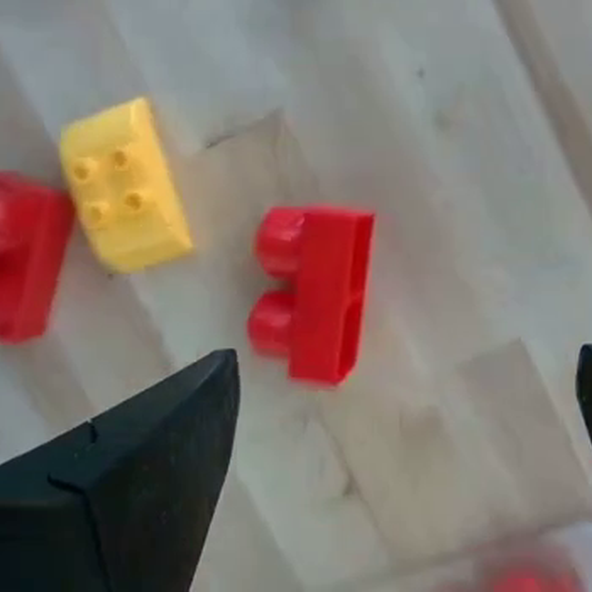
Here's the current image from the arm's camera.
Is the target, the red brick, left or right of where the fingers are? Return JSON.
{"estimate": "left"}
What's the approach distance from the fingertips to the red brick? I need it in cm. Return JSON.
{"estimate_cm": 8.4}
